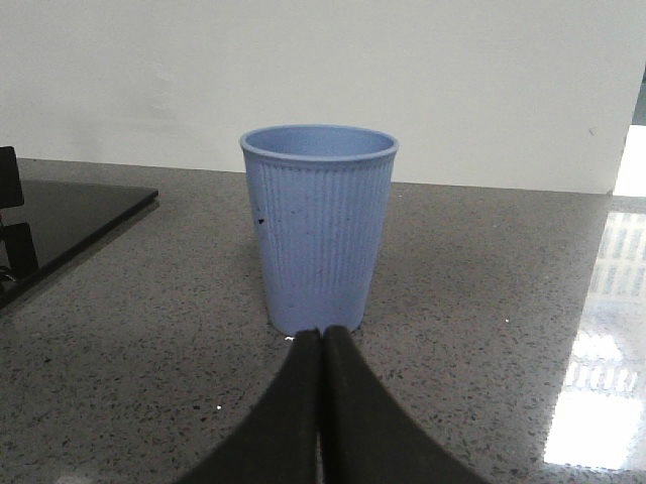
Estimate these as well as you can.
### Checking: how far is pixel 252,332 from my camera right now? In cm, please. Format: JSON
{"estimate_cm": 27.9}

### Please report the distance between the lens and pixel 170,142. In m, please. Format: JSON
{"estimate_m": 0.580}

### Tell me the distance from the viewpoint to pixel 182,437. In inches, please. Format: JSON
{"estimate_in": 8.2}

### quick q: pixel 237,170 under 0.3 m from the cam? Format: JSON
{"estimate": false}

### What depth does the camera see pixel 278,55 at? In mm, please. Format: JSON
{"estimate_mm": 531}

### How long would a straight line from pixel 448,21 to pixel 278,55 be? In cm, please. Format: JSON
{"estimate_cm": 17.8}

